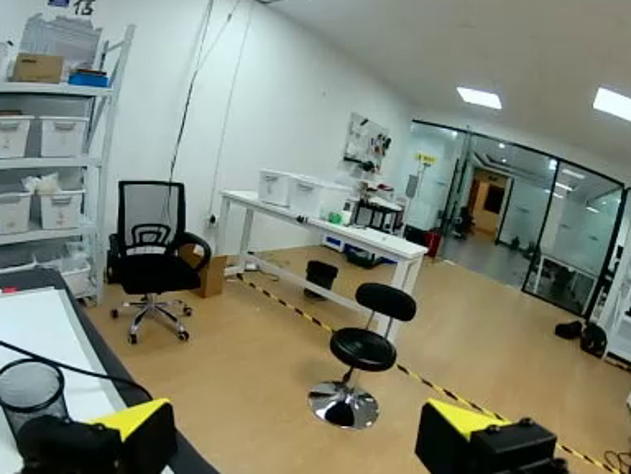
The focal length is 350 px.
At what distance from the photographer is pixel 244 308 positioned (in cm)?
243.5

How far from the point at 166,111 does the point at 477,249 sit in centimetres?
502.0

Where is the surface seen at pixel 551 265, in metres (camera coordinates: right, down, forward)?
(3.928, 0.341, 4.772)

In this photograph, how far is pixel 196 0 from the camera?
2.27m

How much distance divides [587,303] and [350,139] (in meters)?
4.60

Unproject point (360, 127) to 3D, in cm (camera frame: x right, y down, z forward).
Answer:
(63.2, -151.4, 459.7)

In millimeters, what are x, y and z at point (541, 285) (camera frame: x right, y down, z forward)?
(3768, 673, 4823)

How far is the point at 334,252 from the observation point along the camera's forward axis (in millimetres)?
4375

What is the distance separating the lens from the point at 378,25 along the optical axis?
307.0 centimetres

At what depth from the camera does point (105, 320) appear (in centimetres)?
180.7

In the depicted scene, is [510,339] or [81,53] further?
[510,339]

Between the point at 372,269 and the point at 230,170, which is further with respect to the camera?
the point at 372,269

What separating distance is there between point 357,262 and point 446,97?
2996 mm

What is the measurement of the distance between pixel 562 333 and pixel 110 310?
4633 mm

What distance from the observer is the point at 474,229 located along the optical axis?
5.50 metres

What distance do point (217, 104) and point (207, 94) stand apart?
13.9 cm

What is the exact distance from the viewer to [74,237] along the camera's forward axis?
2.13m

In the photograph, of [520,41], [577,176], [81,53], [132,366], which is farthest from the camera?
[577,176]

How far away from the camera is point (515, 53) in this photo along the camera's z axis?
2.68m

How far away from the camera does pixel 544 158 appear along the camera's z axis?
481.9cm

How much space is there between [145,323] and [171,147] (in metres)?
1.41

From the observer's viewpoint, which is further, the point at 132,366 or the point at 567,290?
the point at 567,290

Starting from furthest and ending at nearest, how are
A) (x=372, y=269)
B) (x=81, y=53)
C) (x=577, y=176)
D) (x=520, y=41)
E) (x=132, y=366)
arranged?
(x=577, y=176) → (x=372, y=269) → (x=520, y=41) → (x=81, y=53) → (x=132, y=366)
